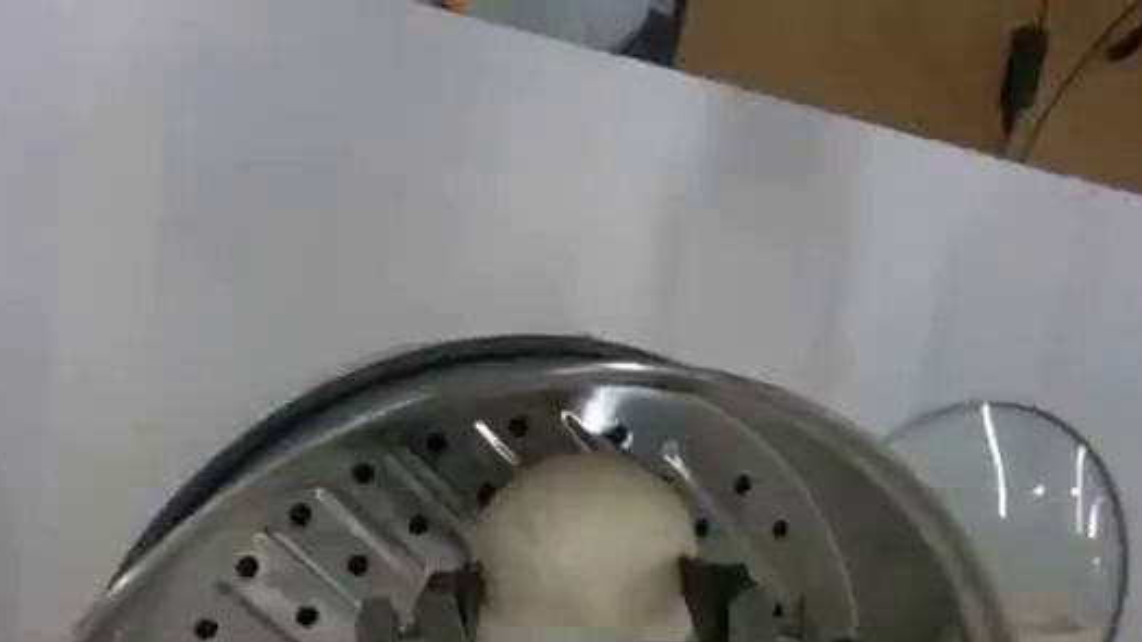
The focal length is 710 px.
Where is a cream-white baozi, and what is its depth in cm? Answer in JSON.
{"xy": [579, 545], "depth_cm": 19.7}
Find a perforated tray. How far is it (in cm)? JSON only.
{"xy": [288, 590], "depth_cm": 22.4}
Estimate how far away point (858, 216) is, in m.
0.430
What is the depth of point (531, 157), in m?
0.373
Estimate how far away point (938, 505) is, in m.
0.193
